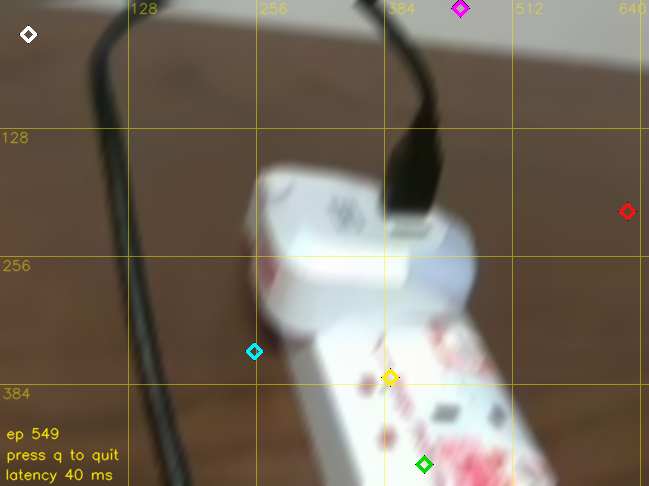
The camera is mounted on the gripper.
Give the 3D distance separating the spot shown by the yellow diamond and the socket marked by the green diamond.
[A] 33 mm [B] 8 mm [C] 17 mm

A

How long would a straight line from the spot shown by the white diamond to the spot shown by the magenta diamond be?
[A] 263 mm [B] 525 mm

A

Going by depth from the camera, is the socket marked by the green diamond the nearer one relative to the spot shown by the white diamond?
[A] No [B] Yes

B

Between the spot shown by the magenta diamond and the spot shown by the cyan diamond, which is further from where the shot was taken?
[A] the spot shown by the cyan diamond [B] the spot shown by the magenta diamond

B

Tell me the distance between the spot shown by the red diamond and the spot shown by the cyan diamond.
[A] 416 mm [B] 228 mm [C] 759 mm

B

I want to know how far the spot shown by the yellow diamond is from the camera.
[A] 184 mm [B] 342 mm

B

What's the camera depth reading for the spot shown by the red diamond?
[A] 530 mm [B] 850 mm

A

